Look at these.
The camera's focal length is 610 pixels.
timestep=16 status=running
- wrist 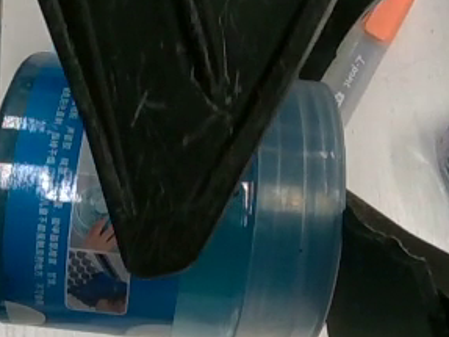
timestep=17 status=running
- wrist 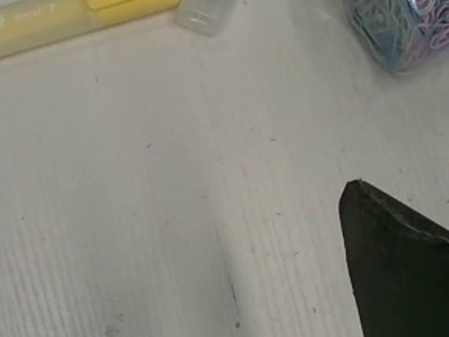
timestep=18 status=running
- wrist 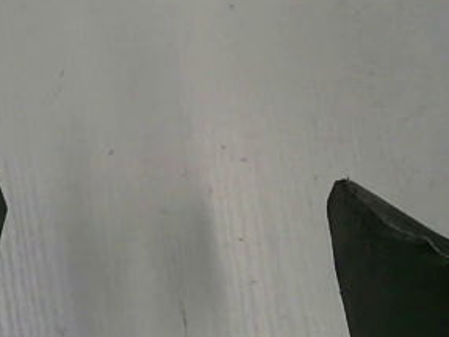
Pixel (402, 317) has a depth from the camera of 0.104 metres.
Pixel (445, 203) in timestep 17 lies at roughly 0.293 metres from the camera.
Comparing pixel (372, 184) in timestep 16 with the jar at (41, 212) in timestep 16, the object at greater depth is pixel (372, 184) in timestep 16.
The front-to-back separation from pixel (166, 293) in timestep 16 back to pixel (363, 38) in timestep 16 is 0.228 metres.
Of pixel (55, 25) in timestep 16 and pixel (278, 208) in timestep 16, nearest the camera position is pixel (55, 25) in timestep 16.
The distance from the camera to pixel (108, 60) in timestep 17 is 0.293 metres.
